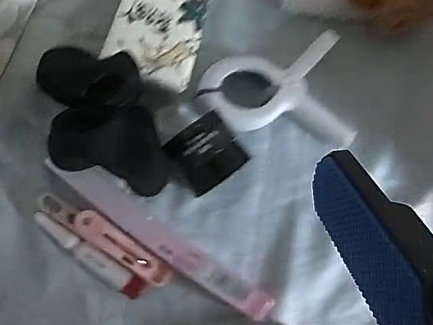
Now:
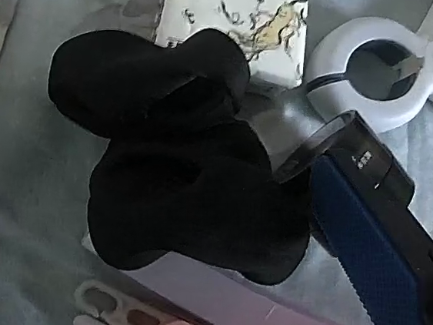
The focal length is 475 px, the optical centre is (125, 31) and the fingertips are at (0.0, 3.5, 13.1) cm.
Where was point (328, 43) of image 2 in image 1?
[212, 68]
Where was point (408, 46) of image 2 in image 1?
[270, 76]
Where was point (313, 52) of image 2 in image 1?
[202, 73]
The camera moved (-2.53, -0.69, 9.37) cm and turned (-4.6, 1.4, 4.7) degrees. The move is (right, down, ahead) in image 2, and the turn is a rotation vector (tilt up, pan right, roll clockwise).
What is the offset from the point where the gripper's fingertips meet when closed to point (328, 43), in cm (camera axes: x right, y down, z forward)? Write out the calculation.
Match in image 1: (212, 68)
Lens distortion: too large to triangulate
Depth by eye ≈ 14.0 cm
Right of the camera ≈ 6.4 cm
Down from the camera ≈ 0.4 cm
From the fingertips = (right, down, depth) − fingertips = (6.4, 0.4, 14.0) − (0.0, 3.5, 13.1) = (6.4, -3.1, 0.9) cm
Between the fingers? no
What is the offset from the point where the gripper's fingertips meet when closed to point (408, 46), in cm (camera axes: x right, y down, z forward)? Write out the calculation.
Match in image 1: (270, 76)
Lens distortion: too large to triangulate
Depth by eye ≈ 13.9 cm
Right of the camera ≈ 9.5 cm
Down from the camera ≈ 0.5 cm
From the fingertips = (right, down, depth) − fingertips = (9.5, 0.5, 13.9) − (0.0, 3.5, 13.1) = (9.5, -3.0, 0.8) cm
Between the fingers? no
